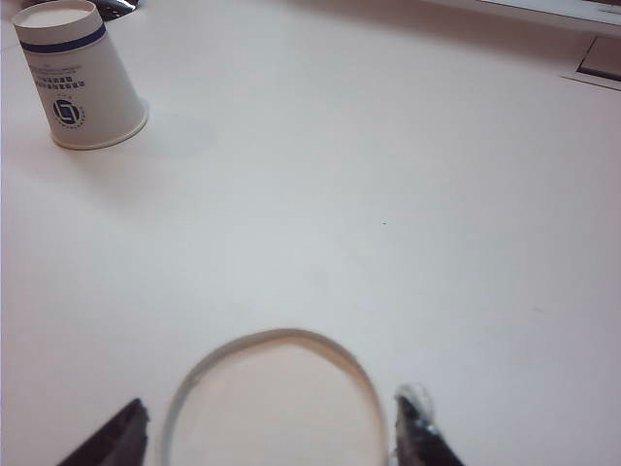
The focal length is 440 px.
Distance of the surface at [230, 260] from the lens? 9.9 in
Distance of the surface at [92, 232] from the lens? 10.6 in
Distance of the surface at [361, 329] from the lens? 8.5 in
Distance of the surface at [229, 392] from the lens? 7.7 in
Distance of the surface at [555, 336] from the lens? 8.3 in
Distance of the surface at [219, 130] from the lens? 13.6 in
